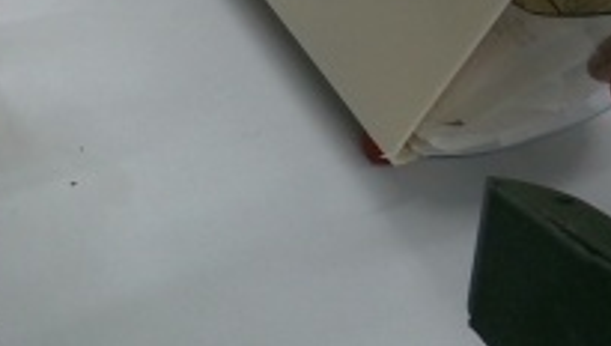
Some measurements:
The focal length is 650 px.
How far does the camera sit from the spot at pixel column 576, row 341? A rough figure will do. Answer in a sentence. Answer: From the lens, the spot at pixel column 576, row 341 is about 8 cm away.
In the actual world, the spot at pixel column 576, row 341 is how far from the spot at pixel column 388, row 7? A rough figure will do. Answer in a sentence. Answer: The estimated distance from the spot at pixel column 388, row 7 to the spot at pixel column 576, row 341 is 13 cm.
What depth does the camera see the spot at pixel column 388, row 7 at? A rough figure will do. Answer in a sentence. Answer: The z-distance from the camera to the spot at pixel column 388, row 7 is 19 cm.
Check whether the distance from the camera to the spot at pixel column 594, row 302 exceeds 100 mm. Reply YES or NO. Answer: NO
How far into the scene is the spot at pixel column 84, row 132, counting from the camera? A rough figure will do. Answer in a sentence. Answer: From the lens, the spot at pixel column 84, row 132 is about 20 cm away.
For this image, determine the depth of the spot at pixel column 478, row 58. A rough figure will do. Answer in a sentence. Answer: The depth of the spot at pixel column 478, row 58 is 19 cm.
